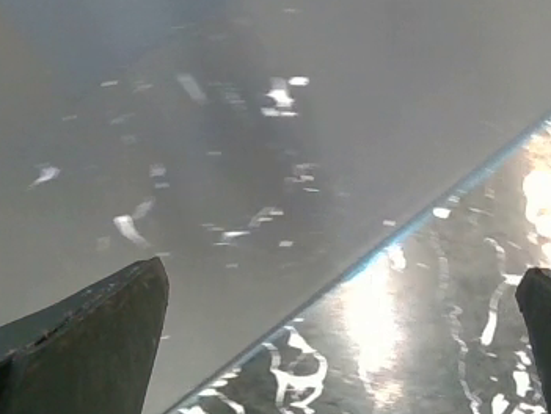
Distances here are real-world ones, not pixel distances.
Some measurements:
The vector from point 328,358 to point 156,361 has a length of 4 inches.
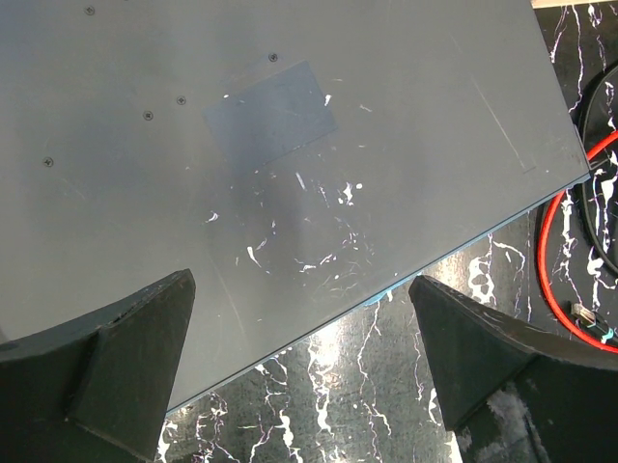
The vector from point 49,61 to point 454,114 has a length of 11 inches.
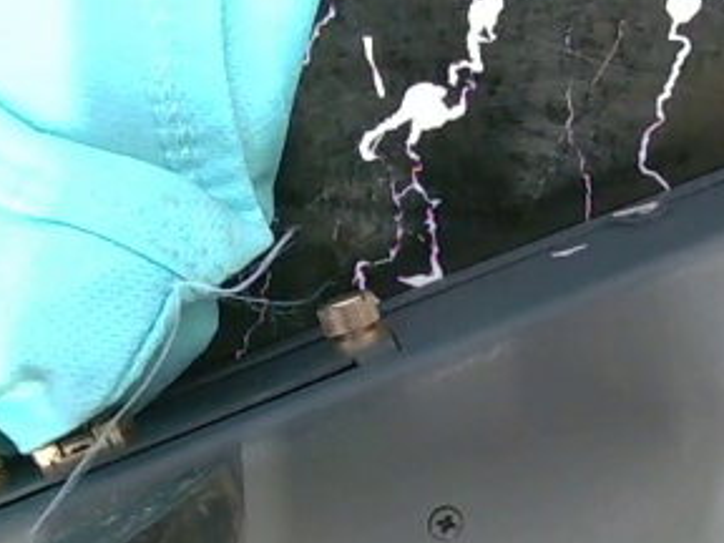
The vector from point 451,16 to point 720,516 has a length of 4 inches.
